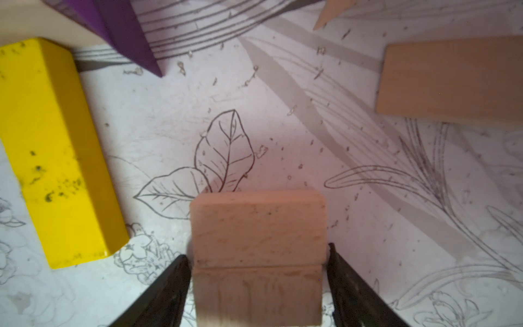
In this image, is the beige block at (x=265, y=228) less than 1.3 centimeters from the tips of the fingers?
No
